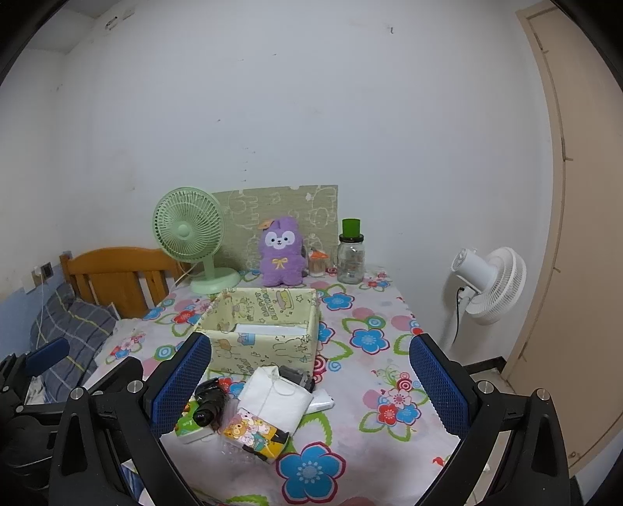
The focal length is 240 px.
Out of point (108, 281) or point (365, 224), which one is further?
point (108, 281)

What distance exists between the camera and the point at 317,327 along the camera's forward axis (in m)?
0.436

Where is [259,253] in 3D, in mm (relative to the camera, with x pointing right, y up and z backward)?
(-176, 48, -826)

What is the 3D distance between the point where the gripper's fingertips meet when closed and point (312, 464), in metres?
0.230

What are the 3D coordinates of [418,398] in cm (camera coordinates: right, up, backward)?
(17.0, -20.6, -30.7)

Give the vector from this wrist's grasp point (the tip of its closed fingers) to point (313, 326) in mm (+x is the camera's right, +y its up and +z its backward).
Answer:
(5, -61, -254)

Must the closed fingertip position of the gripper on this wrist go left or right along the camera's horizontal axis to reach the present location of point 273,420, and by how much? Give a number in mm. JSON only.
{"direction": "left", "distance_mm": 49}

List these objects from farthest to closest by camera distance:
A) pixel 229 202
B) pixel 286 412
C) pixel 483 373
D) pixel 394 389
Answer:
pixel 483 373, pixel 229 202, pixel 394 389, pixel 286 412

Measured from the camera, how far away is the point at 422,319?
91.2 cm

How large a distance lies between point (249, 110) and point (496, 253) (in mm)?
975

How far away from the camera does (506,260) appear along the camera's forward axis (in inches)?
23.41

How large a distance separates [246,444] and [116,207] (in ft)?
3.357

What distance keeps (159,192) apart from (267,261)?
51.0 centimetres

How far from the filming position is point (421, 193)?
0.732 meters

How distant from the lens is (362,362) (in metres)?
0.401

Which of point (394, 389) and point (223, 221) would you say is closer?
point (394, 389)

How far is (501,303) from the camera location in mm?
551

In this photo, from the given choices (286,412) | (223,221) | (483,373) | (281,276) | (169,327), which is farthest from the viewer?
(483,373)

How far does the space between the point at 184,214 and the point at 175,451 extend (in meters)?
0.531

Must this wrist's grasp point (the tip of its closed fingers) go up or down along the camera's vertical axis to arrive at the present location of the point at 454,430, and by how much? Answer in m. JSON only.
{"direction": "down", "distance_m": 0.023}

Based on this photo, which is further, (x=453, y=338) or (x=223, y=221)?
(x=453, y=338)

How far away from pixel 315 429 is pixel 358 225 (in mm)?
519

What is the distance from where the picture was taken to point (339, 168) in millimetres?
716

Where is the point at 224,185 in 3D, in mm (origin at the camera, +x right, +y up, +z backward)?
(-287, 273, -738)

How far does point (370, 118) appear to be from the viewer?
647mm

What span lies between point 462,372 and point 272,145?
2.537ft

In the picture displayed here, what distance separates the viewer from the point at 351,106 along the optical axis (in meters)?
0.634
